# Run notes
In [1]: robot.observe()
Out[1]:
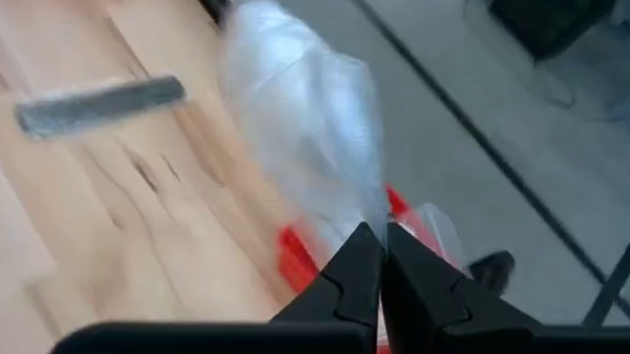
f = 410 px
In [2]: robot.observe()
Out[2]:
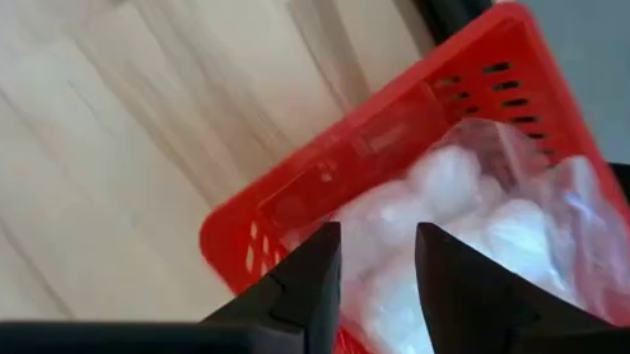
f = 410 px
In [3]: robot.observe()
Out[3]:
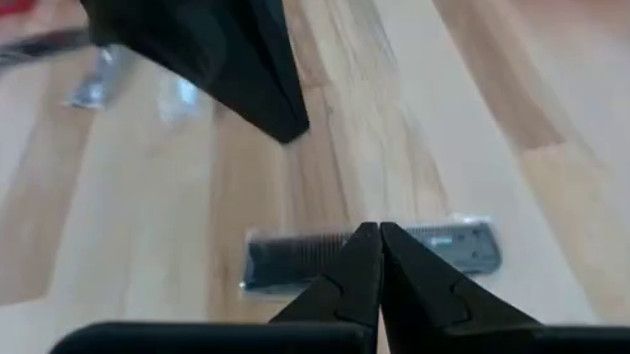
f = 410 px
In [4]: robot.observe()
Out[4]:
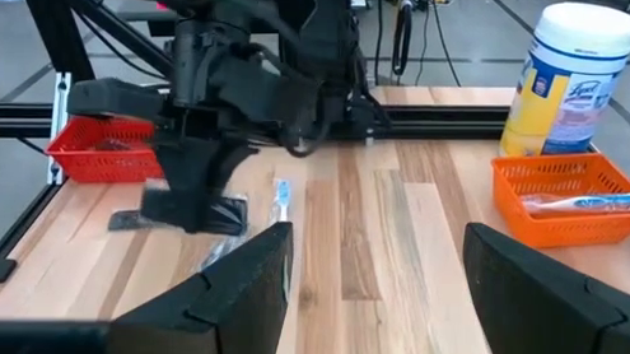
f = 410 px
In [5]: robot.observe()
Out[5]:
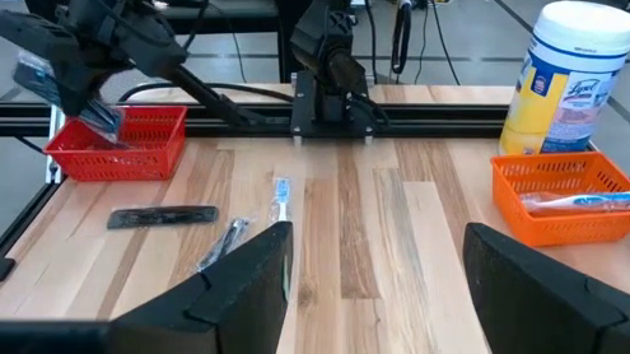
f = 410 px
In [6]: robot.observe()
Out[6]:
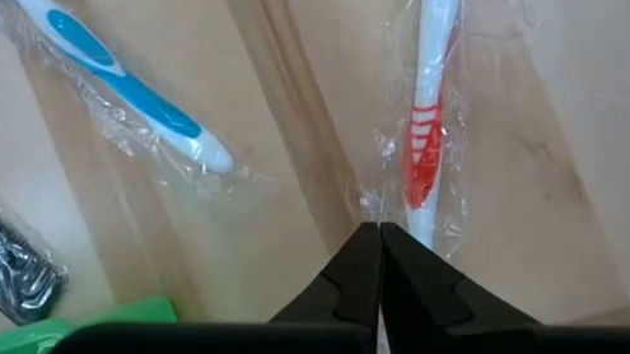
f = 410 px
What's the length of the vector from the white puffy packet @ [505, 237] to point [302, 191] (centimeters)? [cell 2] 7.6 centimeters
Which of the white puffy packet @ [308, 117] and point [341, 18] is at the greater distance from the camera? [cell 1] That's point [341, 18].
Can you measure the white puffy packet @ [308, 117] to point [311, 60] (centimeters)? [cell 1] Around 1.9 centimeters, point to point.
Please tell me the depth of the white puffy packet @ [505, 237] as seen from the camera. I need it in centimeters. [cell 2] Roughly 13.2 centimeters from the viewpoint.
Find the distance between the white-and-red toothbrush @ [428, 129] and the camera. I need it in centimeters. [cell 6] Close to 13.4 centimeters.
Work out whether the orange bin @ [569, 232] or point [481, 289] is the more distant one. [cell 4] The orange bin @ [569, 232], it's more distant.
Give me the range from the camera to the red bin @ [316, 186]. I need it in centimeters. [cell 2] About 16.5 centimeters.
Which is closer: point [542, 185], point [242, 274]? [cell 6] Point [542, 185] is the nearer one.
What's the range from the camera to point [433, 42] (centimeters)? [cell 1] It's 217.9 centimeters away.
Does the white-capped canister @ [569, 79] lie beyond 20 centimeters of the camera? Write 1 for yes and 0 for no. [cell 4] 1
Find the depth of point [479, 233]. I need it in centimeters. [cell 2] Looks like 13.3 centimeters.
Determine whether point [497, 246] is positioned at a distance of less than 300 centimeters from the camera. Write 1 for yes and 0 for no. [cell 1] 1
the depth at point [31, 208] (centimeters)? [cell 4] Its depth is about 52.4 centimeters.
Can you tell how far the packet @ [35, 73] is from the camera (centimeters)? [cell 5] About 42.1 centimeters from the camera.
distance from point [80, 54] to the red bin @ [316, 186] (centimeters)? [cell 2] About 9.5 centimeters, straight-line.
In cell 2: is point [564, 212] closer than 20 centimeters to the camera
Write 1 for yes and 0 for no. 1
